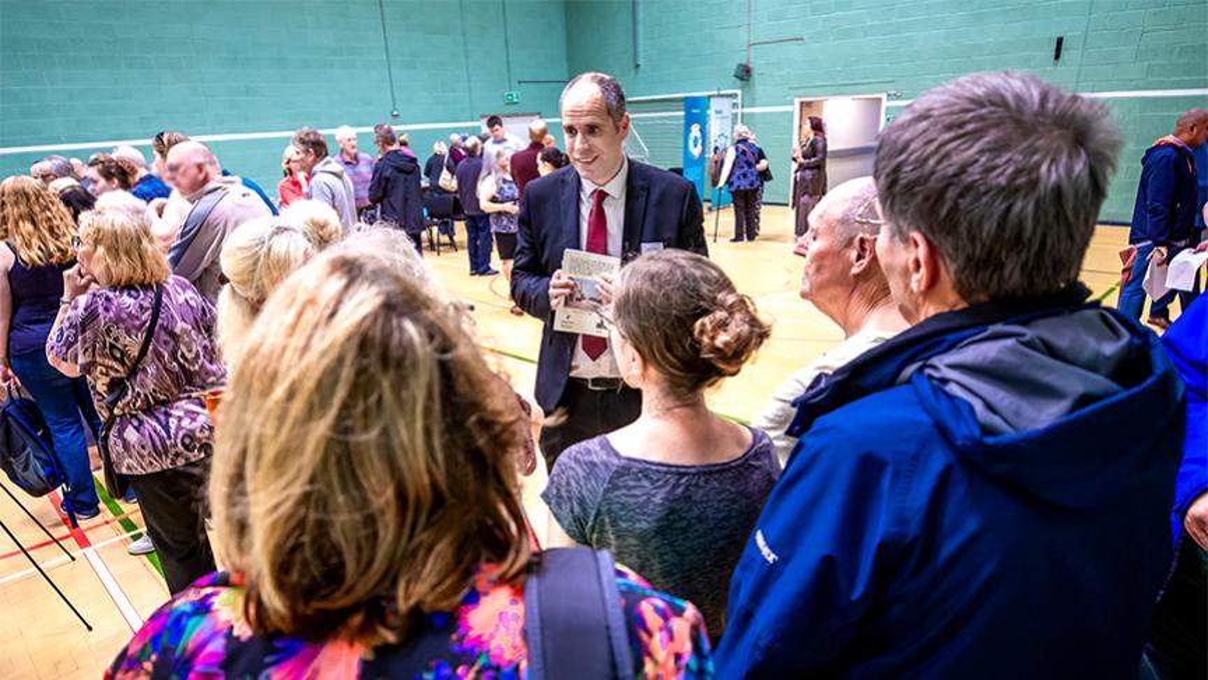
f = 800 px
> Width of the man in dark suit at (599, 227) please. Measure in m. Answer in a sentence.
The breadth of the man in dark suit at (599, 227) is about 0.52 m.
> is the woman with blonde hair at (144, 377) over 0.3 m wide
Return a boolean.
true
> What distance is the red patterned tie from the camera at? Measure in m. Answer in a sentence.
The red patterned tie is at a depth of 2.21 m.
